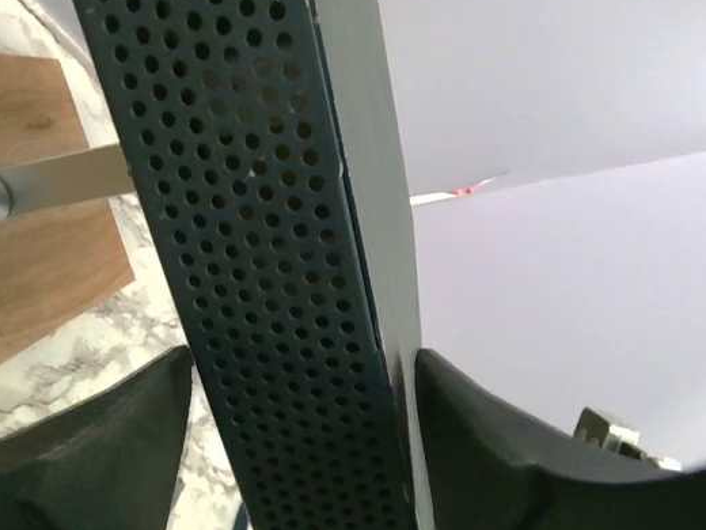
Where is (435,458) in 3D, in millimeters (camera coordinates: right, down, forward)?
(19, 44, 120)

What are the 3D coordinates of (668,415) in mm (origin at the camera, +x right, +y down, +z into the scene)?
(435, 207, 740)

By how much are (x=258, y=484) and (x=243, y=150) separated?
0.082 metres

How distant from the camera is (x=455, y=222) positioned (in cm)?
92.9

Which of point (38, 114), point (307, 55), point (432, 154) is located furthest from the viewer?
point (432, 154)

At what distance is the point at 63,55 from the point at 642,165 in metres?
0.837

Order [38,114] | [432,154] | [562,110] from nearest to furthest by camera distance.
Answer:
[38,114] < [562,110] < [432,154]

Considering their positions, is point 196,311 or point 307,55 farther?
point 196,311

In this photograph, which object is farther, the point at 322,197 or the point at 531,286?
the point at 531,286

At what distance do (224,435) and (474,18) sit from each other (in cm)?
59.2

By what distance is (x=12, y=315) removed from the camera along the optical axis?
1.266 ft

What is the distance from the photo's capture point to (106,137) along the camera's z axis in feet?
1.860

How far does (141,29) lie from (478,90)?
675 mm

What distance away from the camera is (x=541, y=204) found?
90.2cm

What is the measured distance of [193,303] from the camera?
11.3cm

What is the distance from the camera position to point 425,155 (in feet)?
2.777

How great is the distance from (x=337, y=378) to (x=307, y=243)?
0.104 ft

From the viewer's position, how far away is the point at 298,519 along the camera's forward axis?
0.131 metres

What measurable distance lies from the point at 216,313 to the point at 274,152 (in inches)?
1.46

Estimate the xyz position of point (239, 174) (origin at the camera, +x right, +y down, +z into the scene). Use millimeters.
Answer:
(-22, -17, 102)

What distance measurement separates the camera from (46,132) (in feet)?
1.503

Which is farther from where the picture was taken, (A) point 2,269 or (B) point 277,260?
(A) point 2,269

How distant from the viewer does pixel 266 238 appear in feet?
0.346
